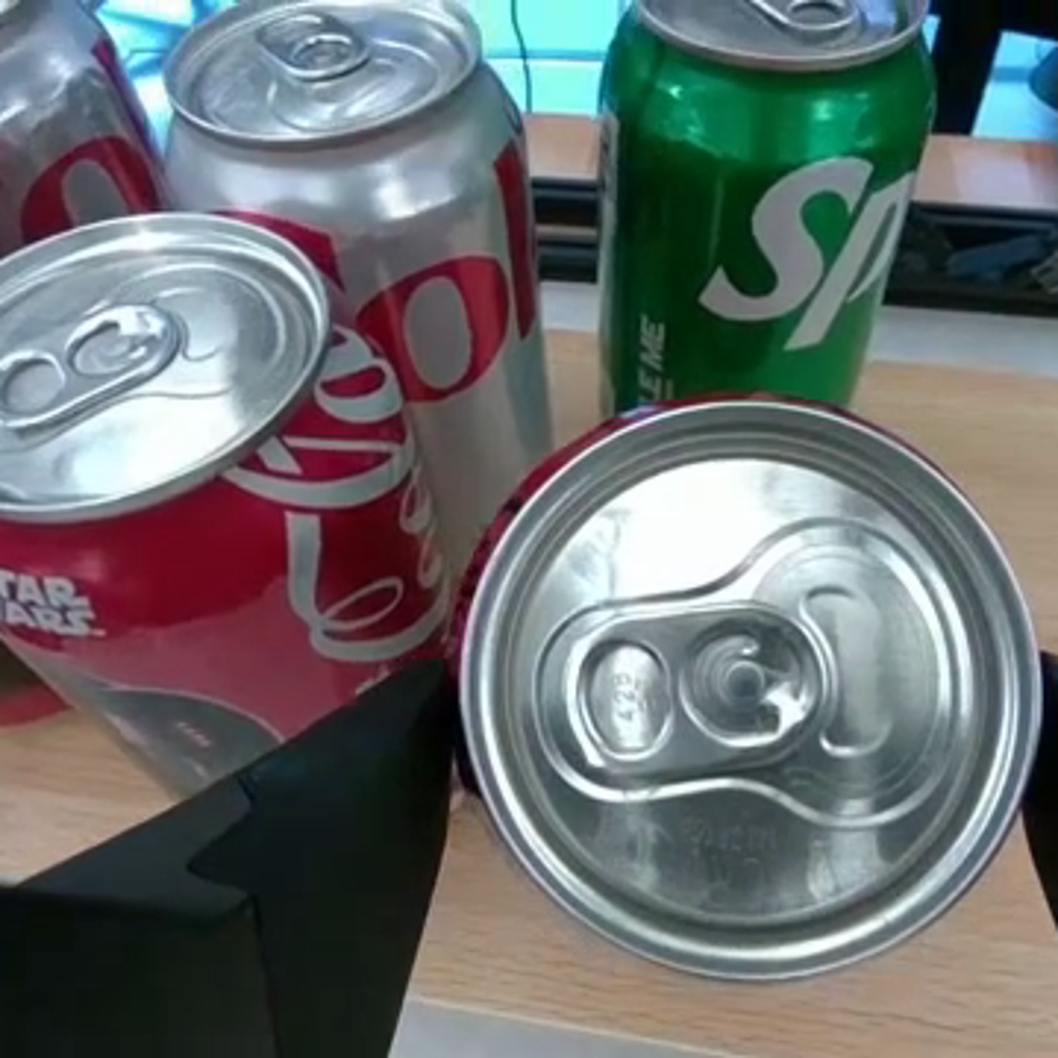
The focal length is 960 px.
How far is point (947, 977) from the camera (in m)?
0.186
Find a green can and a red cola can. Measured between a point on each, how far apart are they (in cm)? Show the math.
Green can: at (771, 92), depth: about 16.6 cm
Red cola can: at (151, 424), depth: about 11.2 cm
Gap across the image: about 10.5 cm
Depth gap = 16.6 - 11.2 = 5.4 cm
Distance = sqrt(gap across the image^2 + depth gap^2) = sqrt(10.5^2 + 5.4^2) = 11.8 cm
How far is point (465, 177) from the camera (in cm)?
16.1
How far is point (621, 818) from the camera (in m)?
0.090
